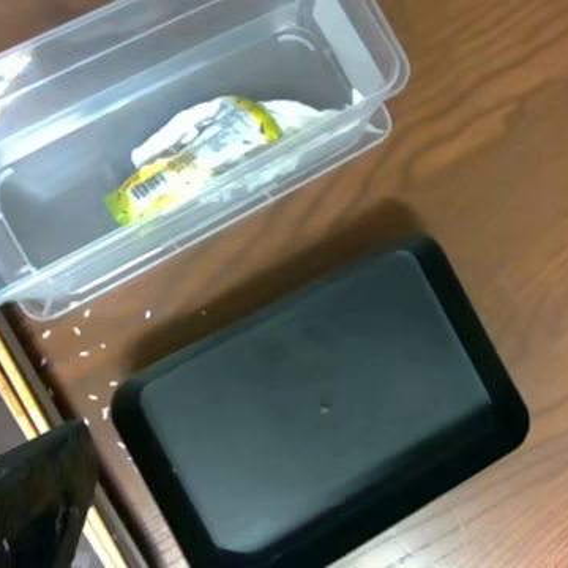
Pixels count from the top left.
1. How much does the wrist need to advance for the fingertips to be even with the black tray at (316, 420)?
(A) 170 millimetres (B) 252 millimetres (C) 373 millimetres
(B) 252 millimetres
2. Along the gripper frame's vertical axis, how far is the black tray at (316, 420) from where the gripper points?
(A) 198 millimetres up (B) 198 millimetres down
(B) 198 millimetres down
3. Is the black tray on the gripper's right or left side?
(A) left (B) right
(A) left
